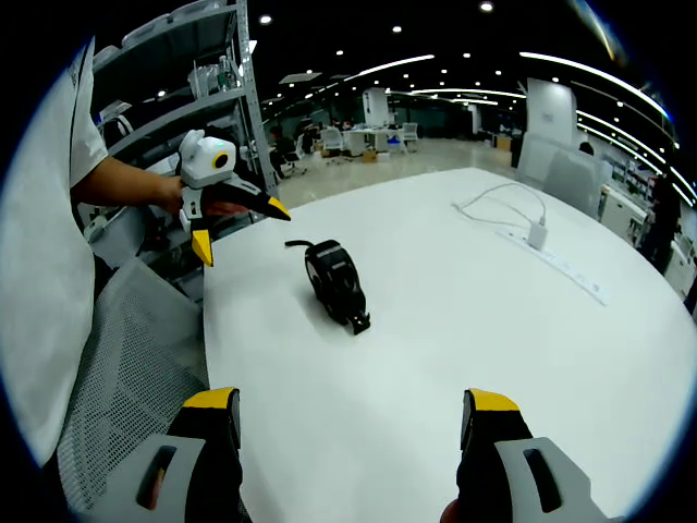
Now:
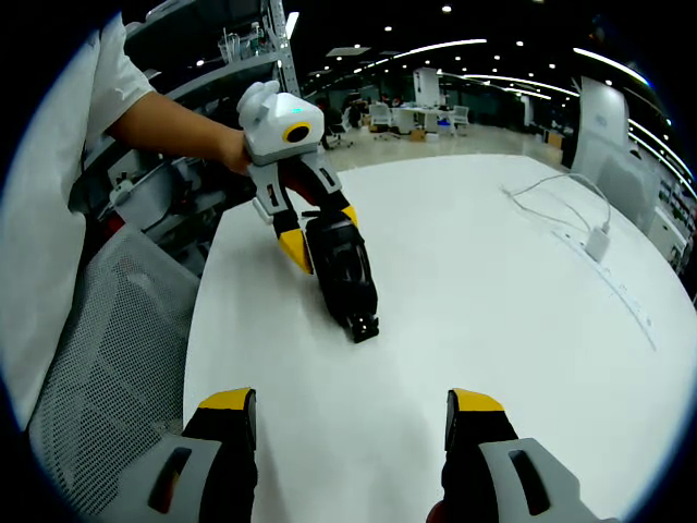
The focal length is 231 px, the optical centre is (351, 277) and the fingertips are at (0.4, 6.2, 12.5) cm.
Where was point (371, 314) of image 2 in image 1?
[363, 312]
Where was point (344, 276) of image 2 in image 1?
[344, 285]
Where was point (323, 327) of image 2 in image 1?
[326, 327]
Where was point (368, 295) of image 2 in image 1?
[360, 298]
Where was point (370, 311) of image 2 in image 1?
[362, 309]
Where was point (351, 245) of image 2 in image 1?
[345, 263]
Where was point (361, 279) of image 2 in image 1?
[353, 288]
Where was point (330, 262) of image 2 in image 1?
[331, 276]
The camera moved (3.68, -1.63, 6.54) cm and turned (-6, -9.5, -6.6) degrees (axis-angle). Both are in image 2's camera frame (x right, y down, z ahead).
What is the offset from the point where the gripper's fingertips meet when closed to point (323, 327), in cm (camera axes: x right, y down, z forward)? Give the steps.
Match in image 1: (326, 327)
Lens distortion: small
Without the rotation = (326, 327) rotated by (6, 9.5, 6.6) degrees = (360, 301)
Disparity in x = 360 - 323 = 37 px
Pixels from centre = 360 - 351 = 9 px
Depth = (focal length * move right - pixels from centre * move ahead) / disparity = (231 * 3.68 - 9 * 6.54) / 37 = (850.08 - 58.86) / 37 = 791.22 / 37 = 21.4 cm
Right of the camera = (x - centre x) * depth / focal length = (323 - 351) * 21.4 / 231 = -2.6 cm
Down from the camera = (y - centre y) * depth / focal length = (327 - 277) * 21.4 / 231 = 4.6 cm
From the fingertips = (right, down, depth) - fingertips = (-2.6, 4.6, 21.4) - (0.4, 6.2, 12.5) = (-3.0, -1.6, 8.9) cm
Would closing now pinch that exact spot? no
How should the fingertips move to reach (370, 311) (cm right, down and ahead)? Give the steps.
Match in image 1: (362, 309)
Lens distortion: small
Without the rotation = (362, 309) rotated by (6, 9.5, 6.6) degrees = (398, 288)
Disparity in x = 398 - 370 = 28 px
Pixels from centre = 398 - 351 = 47 px
Depth = (focal length * move right - pixels from centre * move ahead) / disparity = (231 * 3.68 - 47 * 6.54) / 28 = (850.08 - 307.38) / 28 = 542.7 / 28 = 19.4 cm
Right of the camera = (x - centre x) * depth / focal length = (370 - 351) * 19.4 / 231 = 1.6 cm
Down from the camera = (y - centre y) * depth / focal length = (311 - 277) * 19.4 / 231 = 2.9 cm
From the fingertips = (right, down, depth) - fingertips = (1.6, 2.9, 19.4) - (0.4, 6.2, 12.5) = (1.2, -3.3, 6.9) cm
Would closing now pinch that exact spot? no
